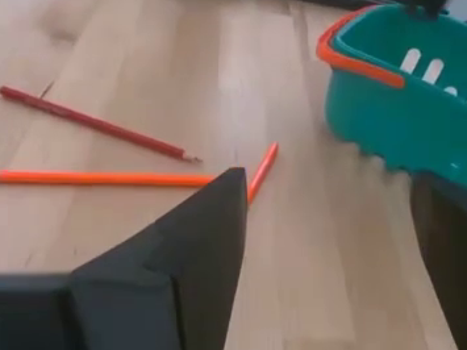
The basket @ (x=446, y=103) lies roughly 22.8cm from the fingertips.
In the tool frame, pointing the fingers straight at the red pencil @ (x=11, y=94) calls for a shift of 23.0cm to the left and 4.4cm down.
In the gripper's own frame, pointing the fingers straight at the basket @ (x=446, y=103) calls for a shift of 10.7cm to the right and 3.9cm down.
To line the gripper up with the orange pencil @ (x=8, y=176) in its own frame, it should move 19.5cm to the left and 7.9cm down.
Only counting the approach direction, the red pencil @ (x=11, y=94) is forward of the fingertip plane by 23.6cm.
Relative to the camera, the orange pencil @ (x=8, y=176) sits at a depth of 28.8cm.
